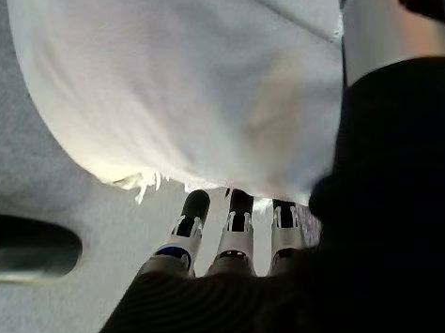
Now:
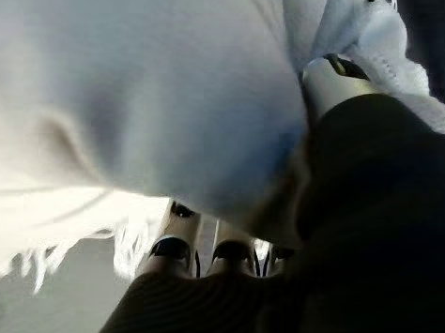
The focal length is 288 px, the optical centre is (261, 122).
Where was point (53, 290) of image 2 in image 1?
[142, 218]
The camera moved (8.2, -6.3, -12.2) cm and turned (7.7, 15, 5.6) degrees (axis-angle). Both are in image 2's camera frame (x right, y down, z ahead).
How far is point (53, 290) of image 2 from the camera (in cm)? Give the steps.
In image 1: (142, 218)
Lens distortion: small
Corrected for the turn = (142, 218) rotated by (-7.7, -15, -5.6) degrees = (43, 302)
Parallax in y = 302 - 290 = 12 px
Pixels from centre = 302 - 122 = 180 px
Depth = (focal length · move down - pixels from centre · move ahead) / parallax = (288 · (-6.3) - 180 · (-12.2)) / 12 = (-1814.4 - (-2196)) / 12 = 381.6 / 12 = 31.8 cm
